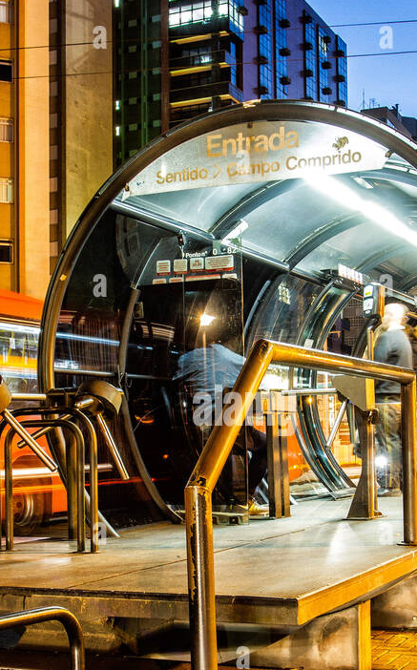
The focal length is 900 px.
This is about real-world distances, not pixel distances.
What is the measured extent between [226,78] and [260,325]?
65.8m

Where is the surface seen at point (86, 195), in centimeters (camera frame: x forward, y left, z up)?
(4802, 624, 706)

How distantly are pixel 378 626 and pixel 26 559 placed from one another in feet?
9.01

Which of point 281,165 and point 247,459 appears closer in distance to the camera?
point 281,165

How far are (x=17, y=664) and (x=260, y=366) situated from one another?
1.68 metres

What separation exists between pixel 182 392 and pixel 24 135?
34.7 metres

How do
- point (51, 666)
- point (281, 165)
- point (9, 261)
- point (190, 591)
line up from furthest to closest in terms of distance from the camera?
point (9, 261) → point (281, 165) → point (51, 666) → point (190, 591)

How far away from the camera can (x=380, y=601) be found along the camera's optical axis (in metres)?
6.41

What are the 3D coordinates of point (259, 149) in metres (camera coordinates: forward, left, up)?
(6.95, -0.38, 1.36)

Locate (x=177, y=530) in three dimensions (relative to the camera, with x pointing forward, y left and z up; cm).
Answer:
(699, 25, -153)

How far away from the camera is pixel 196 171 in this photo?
7175 millimetres

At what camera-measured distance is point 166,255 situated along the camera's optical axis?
27.9ft

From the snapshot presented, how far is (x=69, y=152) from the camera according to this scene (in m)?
47.1

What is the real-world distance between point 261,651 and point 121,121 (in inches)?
3009

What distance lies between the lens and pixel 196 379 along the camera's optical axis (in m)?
8.59

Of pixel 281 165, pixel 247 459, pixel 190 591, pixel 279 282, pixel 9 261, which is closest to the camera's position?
pixel 190 591

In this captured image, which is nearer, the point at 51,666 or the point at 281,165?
the point at 51,666

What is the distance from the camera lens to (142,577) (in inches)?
171

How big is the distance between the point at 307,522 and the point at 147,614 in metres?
3.73

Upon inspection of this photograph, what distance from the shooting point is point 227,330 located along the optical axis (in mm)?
8659

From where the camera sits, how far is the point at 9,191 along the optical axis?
135 feet

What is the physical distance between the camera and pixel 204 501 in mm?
3229

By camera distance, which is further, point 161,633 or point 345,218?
point 345,218
